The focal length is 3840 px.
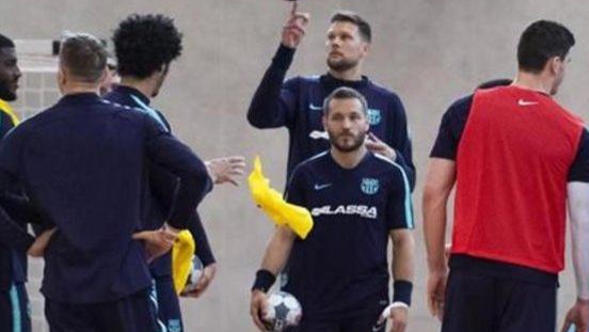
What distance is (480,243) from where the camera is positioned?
1433 centimetres

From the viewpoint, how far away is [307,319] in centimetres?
1738

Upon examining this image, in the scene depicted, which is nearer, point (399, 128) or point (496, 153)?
point (496, 153)

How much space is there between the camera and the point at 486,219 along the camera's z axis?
14.3m

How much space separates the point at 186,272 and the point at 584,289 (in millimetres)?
2443

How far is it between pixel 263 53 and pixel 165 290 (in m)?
12.1

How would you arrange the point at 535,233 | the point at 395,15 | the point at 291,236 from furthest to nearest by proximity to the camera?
the point at 395,15 > the point at 291,236 > the point at 535,233

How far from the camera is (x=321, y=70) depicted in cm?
2855

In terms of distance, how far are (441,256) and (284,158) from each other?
14.0 m

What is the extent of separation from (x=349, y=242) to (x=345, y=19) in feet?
4.44

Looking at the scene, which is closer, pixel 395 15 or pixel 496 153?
pixel 496 153

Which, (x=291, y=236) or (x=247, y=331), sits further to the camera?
(x=247, y=331)

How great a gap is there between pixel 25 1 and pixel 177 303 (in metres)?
12.1

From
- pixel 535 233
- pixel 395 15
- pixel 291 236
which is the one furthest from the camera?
pixel 395 15

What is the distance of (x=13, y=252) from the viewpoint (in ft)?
49.3

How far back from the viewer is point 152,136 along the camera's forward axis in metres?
14.6

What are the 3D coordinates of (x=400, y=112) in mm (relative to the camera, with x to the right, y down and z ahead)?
(522, -262, 18881)

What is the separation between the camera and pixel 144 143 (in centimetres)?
1458

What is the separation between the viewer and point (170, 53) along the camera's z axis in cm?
1582

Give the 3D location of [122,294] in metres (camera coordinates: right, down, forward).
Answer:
(-0.64, 0.48, 14.32)

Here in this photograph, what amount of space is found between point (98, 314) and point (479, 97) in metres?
1.65

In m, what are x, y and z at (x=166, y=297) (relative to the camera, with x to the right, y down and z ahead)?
(-0.55, 0.57, 16.68)

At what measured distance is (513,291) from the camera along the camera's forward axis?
46.9ft
